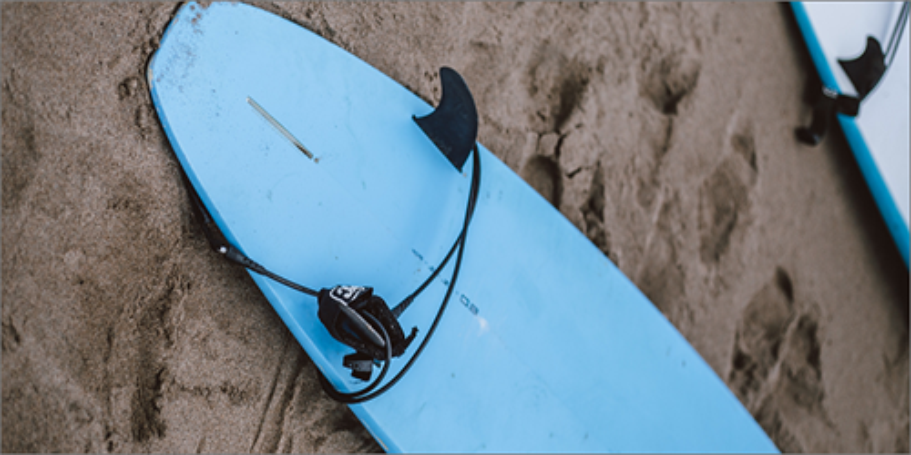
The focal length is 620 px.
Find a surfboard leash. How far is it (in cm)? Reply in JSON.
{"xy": [361, 301], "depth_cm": 85.1}
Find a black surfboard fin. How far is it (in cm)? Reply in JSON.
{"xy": [452, 119], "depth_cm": 100.0}
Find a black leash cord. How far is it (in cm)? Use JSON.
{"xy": [440, 313], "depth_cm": 96.9}
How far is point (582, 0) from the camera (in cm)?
126.1
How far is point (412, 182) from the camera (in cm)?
100.3
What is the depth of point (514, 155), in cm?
116.6
